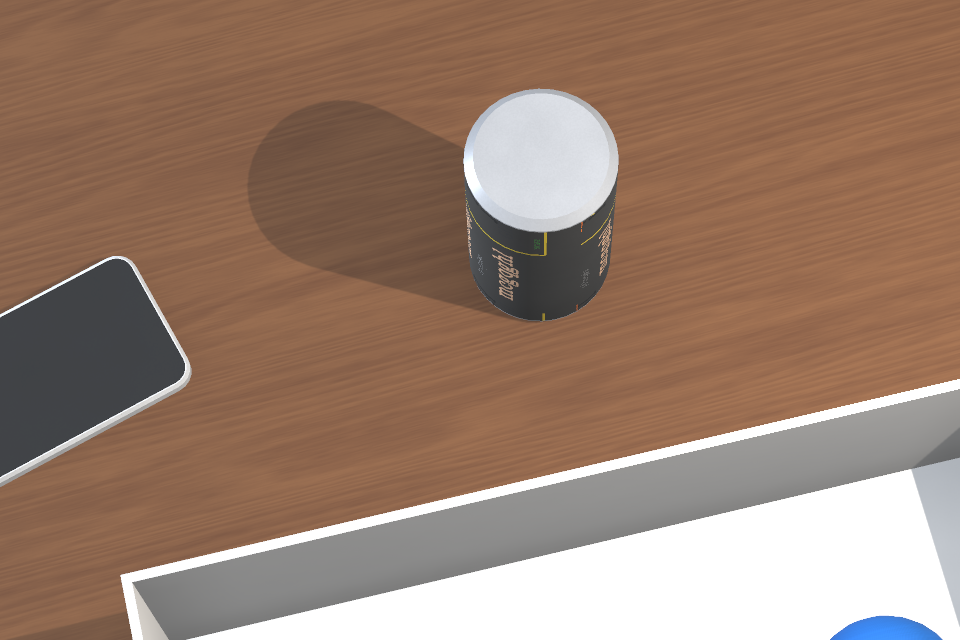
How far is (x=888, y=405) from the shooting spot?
3.343 ft

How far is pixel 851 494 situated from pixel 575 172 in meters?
0.204

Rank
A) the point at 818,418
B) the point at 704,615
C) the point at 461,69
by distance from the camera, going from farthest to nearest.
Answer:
1. the point at 461,69
2. the point at 704,615
3. the point at 818,418

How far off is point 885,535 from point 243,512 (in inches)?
11.43

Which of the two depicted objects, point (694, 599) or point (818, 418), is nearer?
point (818, 418)

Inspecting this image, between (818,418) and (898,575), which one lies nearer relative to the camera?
(818,418)

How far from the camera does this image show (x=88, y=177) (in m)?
1.189

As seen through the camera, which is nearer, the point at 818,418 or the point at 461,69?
the point at 818,418

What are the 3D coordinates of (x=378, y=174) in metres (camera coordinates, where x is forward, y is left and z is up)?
(1.187, 0.048, 0.069)

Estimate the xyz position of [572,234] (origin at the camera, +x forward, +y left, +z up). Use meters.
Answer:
(1.060, -0.039, 0.036)

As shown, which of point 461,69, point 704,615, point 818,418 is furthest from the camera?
point 461,69

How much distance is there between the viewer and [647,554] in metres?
1.120

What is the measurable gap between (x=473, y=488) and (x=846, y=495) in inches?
6.65

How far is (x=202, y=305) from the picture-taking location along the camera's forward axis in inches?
45.92

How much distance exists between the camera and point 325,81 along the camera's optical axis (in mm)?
1203

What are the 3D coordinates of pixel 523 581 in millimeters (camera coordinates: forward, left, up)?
(1117, -20, -117)

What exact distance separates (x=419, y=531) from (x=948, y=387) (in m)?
0.225

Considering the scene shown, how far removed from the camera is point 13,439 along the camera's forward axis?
3.732 ft

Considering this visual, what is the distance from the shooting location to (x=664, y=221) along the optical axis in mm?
1176

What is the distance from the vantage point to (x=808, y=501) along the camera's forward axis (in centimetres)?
112.7

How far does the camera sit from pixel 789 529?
1.123 meters

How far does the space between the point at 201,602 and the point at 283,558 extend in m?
0.056

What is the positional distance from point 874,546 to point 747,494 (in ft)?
0.215
